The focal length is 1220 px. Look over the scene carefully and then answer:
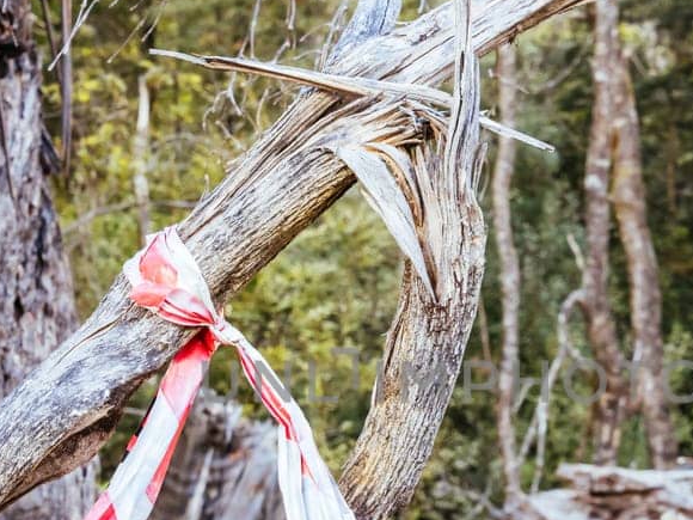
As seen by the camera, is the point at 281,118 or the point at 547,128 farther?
the point at 547,128

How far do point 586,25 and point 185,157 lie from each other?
5738 millimetres

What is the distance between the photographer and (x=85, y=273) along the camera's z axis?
538 centimetres

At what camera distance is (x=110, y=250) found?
6.23 metres

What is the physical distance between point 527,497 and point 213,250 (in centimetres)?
382

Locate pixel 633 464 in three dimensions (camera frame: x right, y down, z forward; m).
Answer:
(2.00, 1.42, 8.28)

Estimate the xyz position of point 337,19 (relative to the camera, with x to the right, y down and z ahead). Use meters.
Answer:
(-0.01, -0.33, 1.72)

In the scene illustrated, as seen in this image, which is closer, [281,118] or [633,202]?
[281,118]

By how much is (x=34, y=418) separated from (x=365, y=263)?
20.8 ft

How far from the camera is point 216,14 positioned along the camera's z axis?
896 centimetres

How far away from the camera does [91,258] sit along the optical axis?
5329 millimetres

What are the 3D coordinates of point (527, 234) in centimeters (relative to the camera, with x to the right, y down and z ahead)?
(158, -21, 1058)

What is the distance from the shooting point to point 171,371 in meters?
1.44

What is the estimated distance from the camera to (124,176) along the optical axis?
21.0 ft

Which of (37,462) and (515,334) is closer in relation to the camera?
(37,462)

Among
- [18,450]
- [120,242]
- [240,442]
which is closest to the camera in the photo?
[18,450]

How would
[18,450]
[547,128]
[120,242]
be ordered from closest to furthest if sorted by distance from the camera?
1. [18,450]
2. [120,242]
3. [547,128]

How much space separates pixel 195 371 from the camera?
1.44 meters

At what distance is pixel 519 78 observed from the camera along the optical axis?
793 centimetres

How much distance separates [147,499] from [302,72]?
0.53 metres

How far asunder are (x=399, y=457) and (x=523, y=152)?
9.44m

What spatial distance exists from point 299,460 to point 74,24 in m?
1.00

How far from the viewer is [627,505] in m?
4.85
